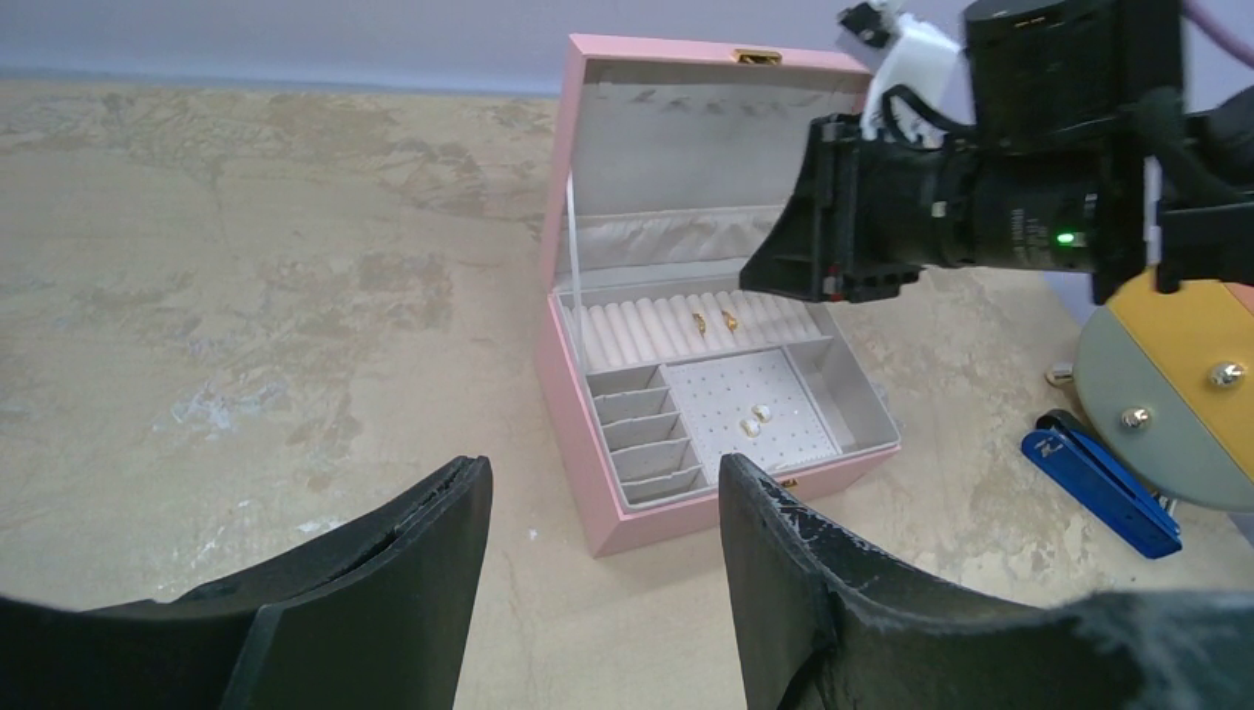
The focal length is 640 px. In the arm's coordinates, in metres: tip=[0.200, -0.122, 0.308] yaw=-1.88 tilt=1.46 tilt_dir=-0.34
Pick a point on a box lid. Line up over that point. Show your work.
Box lid: at (685, 114)
Going straight down, the gripper lands at: (493, 682)
Offset right in the image ≈ 0.066 m
Offset up in the image ≈ 0.299 m
Image right, in the arm's axes = (cos(yaw), sin(yaw)) = (cos(-1.88), sin(-1.88)) = (-0.304, -0.953)
Image up, in the arm's axes = (-sin(yaw), cos(yaw)) = (0.953, -0.304)
Move = offset right × image right + offset up × image up = 0.066 × (-0.304, -0.953) + 0.299 × (0.953, -0.304) = (0.265, -0.154) m
Goal = tip + move = (0.200, -0.122) + (0.265, -0.154) = (0.465, -0.276) m
Length of the move = √(0.265² + (-0.154)²) = 0.306 m
Already lined up (within 0.02 m)? 0.306 ≥ 0.02, so no
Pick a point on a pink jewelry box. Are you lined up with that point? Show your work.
Pink jewelry box: at (694, 370)
Going straight down, the gripper lands at: (493, 682)
Offset right in the image ≈ 0.112 m
Offset up in the image ≈ 0.198 m
Image right, in the arm's axes = (cos(yaw), sin(yaw)) = (cos(-1.88), sin(-1.88)) = (-0.304, -0.953)
Image up, in the arm's axes = (-sin(yaw), cos(yaw)) = (0.953, -0.304)
Move = offset right × image right + offset up × image up = 0.112 × (-0.304, -0.953) + 0.198 × (0.953, -0.304) = (0.155, -0.167) m
Goal = tip + move = (0.200, -0.122) + (0.155, -0.167) = (0.355, -0.289) m
Length of the move = √(0.155² + (-0.167)²) = 0.228 m
Lined up (within 0.02 m)? 0.228 ≥ 0.02, so no
